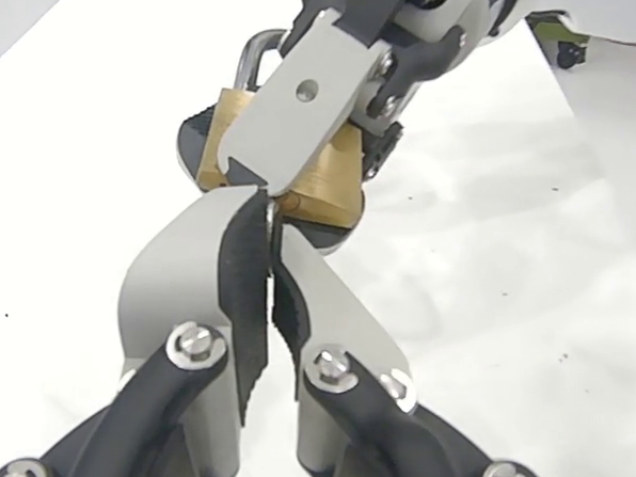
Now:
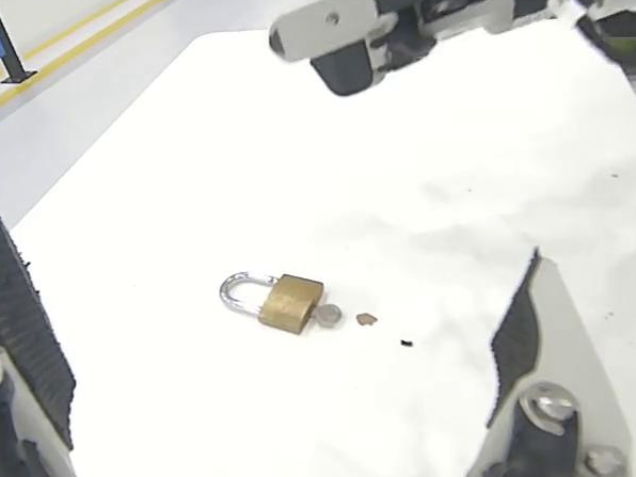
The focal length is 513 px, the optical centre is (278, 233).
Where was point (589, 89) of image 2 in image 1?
[524, 84]
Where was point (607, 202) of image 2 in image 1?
[553, 217]
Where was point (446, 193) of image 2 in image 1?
[388, 198]
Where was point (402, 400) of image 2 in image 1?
hidden
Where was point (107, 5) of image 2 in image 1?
out of view
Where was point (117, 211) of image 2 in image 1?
out of view
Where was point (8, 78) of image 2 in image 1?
out of view
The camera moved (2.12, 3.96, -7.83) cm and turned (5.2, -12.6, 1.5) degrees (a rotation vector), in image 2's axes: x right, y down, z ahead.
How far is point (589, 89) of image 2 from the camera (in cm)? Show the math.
Match in image 1: (524, 84)
Lens distortion: too large to triangulate
Estimated depth: about 54.7 cm
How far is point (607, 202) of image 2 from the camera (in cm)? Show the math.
Match in image 1: (553, 217)
Lens distortion: too large to triangulate
Estimated depth: about 41.0 cm
